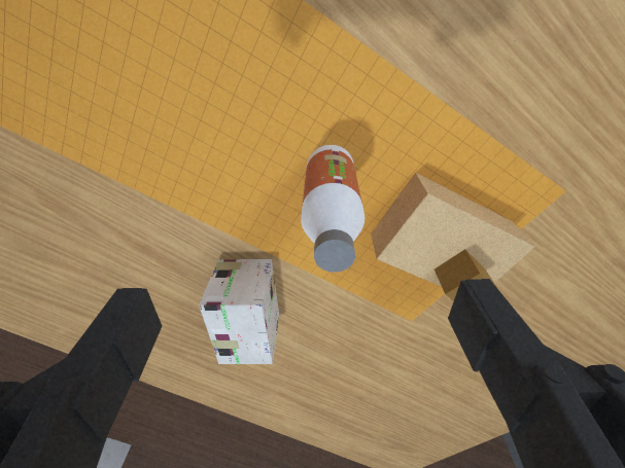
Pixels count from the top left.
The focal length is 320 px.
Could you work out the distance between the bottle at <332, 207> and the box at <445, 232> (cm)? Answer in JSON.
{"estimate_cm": 16.4}
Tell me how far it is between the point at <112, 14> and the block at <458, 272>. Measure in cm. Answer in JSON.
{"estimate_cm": 42.1}
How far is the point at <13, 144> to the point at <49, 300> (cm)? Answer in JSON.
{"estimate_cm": 26.6}
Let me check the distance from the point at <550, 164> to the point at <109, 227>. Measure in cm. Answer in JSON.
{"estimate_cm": 54.2}
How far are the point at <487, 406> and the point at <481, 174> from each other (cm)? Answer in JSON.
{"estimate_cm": 52.0}
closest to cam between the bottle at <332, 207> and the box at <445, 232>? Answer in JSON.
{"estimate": "bottle"}
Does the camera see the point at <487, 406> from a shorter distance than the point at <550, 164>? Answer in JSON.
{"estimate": false}
